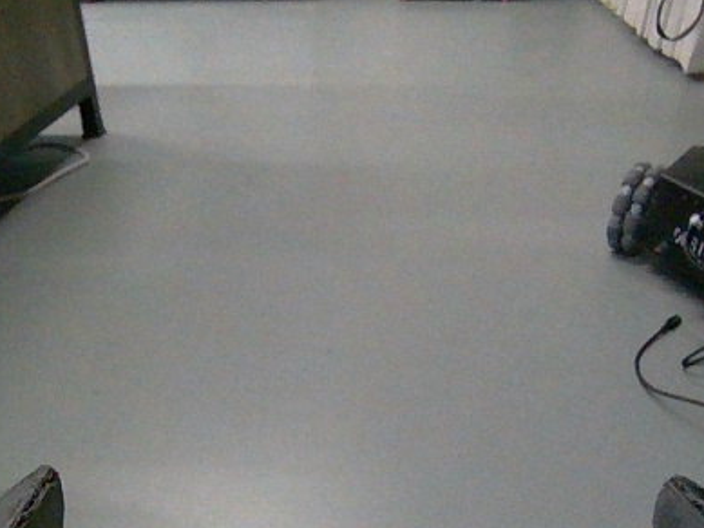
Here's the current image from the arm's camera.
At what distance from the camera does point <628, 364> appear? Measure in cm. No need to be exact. About 100 cm.
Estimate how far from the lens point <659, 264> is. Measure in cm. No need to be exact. Point <659, 264> sits about 117 cm away.
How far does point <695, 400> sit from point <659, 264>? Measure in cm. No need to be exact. About 30 cm, straight-line.
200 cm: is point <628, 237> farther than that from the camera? Nope.
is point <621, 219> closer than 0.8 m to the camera Nope.
